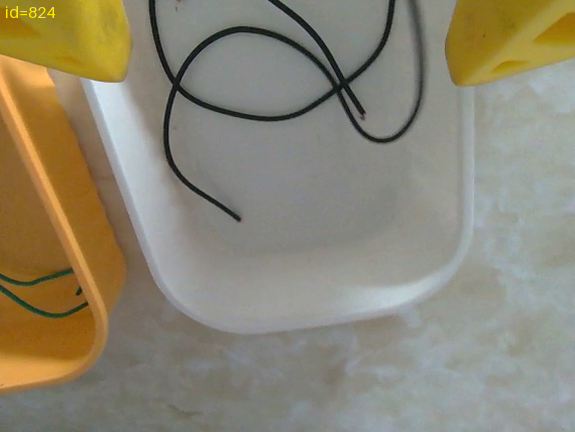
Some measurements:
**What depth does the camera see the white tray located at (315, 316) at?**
8.5 inches.

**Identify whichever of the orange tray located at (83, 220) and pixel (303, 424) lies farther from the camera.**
Pixel (303, 424).

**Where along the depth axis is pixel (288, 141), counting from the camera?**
9.4 inches.

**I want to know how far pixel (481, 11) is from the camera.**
3.1 inches.

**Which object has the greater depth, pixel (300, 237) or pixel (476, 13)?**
Pixel (300, 237).

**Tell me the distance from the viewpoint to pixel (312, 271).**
9.6 inches.

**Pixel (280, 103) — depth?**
9.1 inches.

